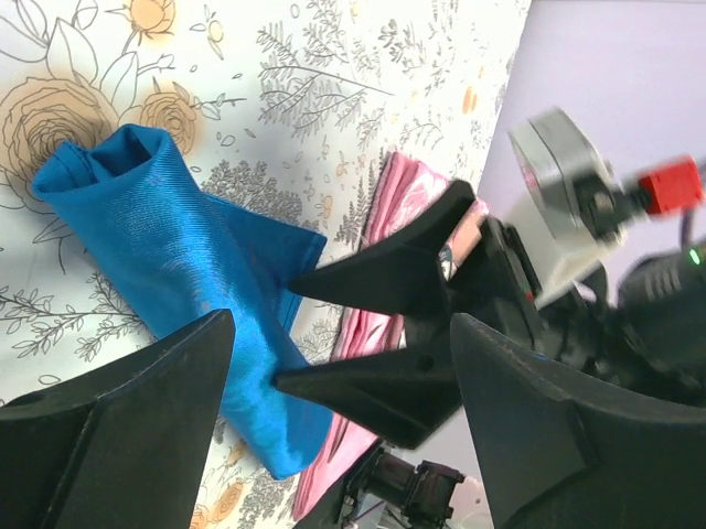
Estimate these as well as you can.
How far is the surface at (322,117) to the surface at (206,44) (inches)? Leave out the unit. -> 3.9
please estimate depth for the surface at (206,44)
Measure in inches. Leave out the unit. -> 6.6
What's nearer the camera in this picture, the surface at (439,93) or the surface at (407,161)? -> surface at (407,161)
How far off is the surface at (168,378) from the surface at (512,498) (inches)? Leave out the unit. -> 3.2
